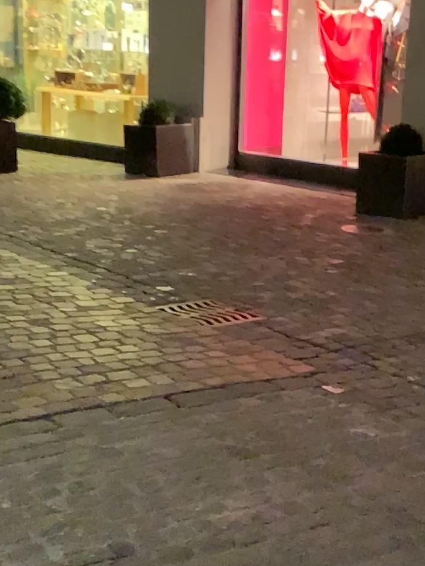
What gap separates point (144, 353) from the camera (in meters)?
4.32

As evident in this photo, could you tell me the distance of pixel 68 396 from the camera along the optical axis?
3.75 meters

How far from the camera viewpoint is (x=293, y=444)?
3.33 m

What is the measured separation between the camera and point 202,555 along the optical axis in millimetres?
2566

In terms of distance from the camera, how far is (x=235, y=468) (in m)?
3.12
